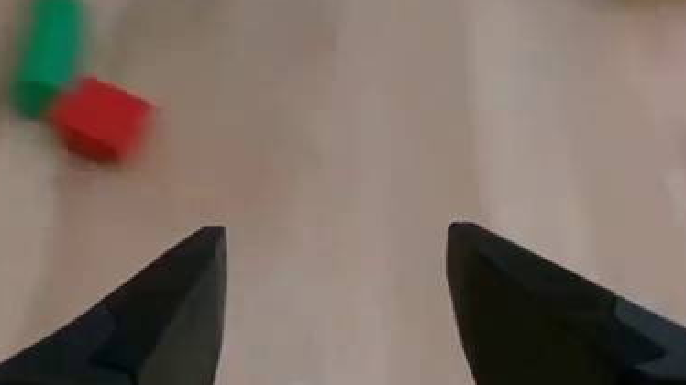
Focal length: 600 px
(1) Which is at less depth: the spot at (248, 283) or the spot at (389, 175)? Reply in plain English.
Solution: Going with the spot at (248, 283).
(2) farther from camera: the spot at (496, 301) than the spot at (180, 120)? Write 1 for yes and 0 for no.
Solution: 0
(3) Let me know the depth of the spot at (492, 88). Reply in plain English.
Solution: Approximately 12.8 inches.
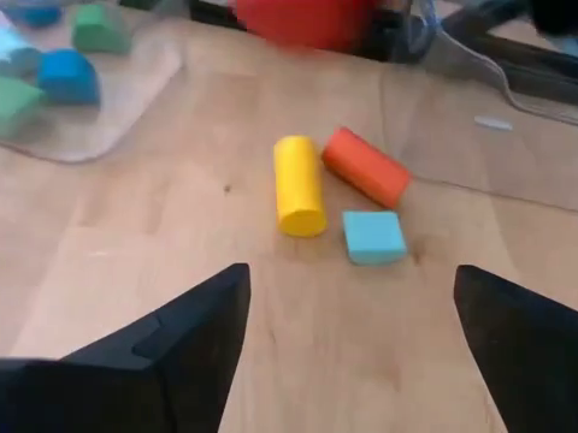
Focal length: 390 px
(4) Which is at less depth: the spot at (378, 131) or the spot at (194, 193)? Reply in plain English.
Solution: Going with the spot at (194, 193).
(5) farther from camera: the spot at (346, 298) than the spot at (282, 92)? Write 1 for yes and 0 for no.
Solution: 0
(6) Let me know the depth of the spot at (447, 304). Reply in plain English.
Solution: Approximately 9.2 inches.
